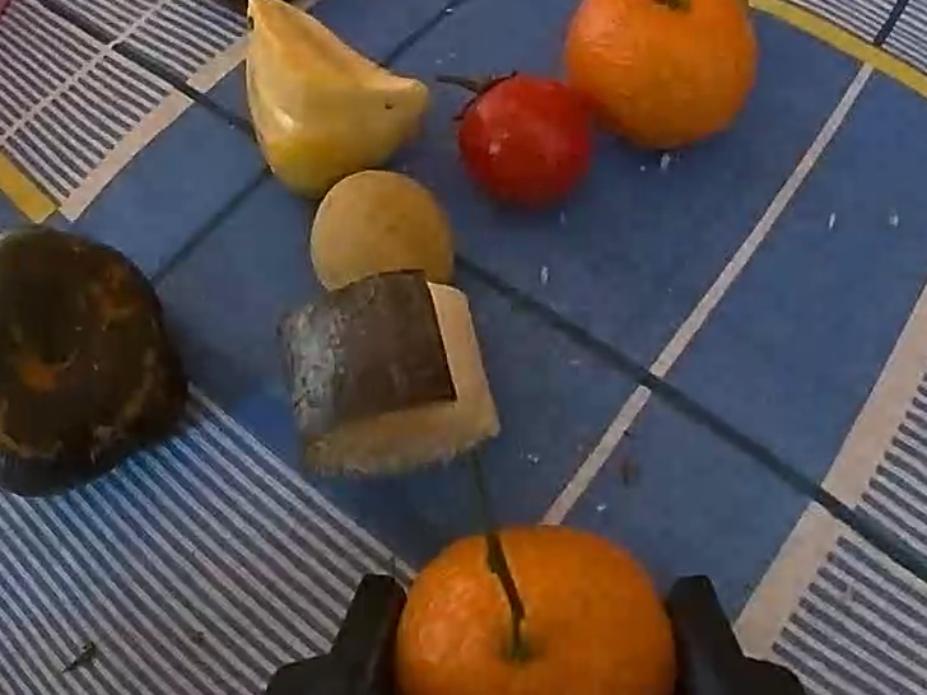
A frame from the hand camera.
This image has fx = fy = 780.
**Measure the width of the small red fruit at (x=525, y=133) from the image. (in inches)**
1

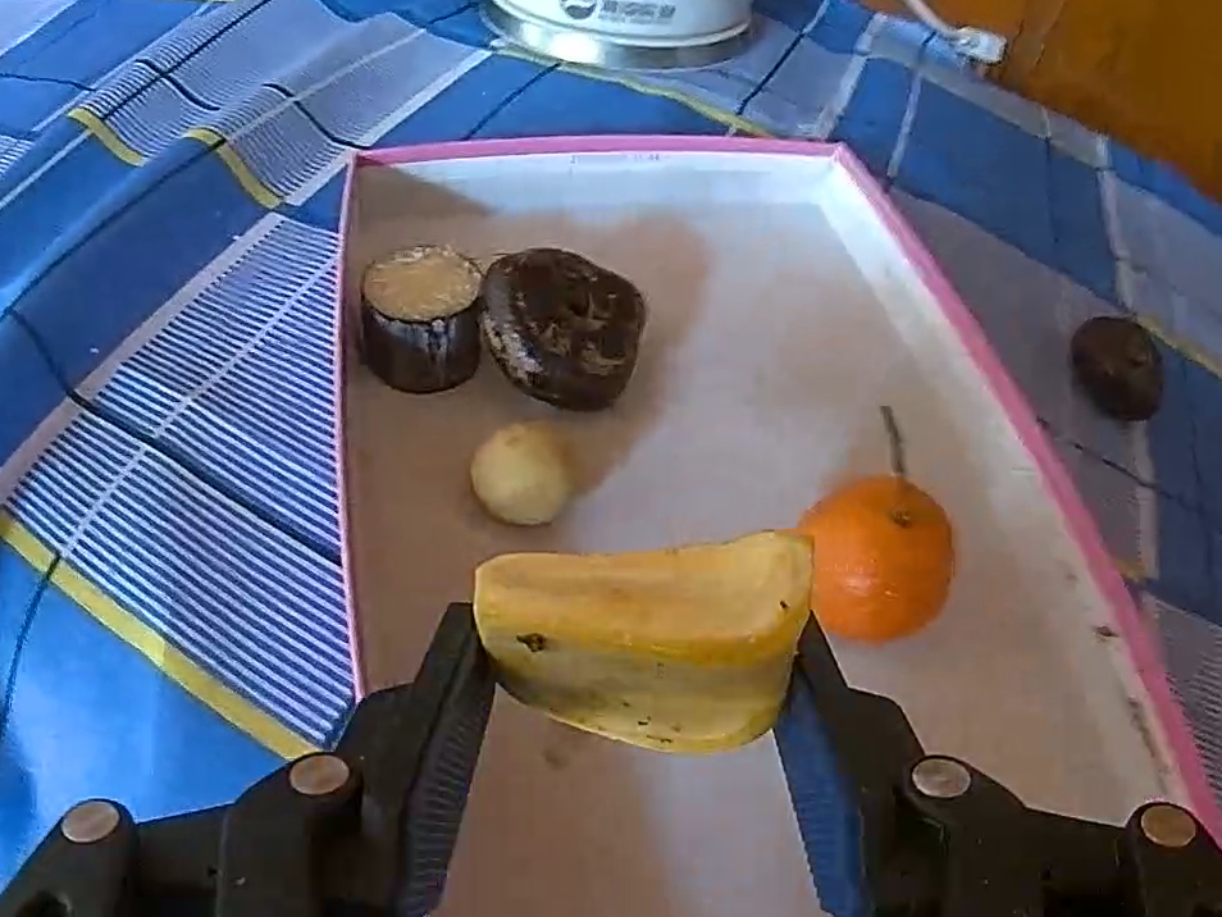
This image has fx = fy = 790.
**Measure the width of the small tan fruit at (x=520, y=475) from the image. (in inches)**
1

